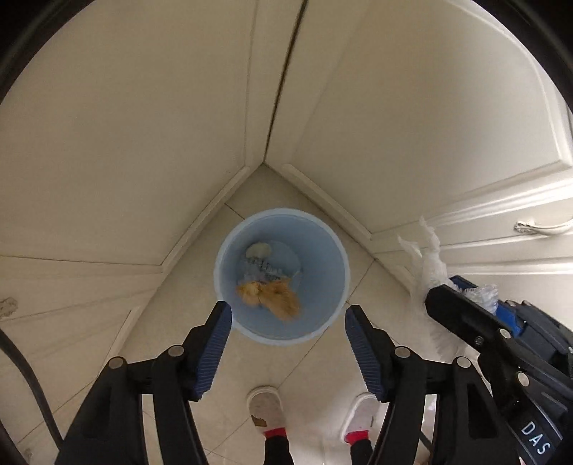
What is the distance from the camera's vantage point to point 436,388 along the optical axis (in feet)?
0.17

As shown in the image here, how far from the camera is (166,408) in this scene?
0.04 metres

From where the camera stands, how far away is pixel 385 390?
0.05 meters
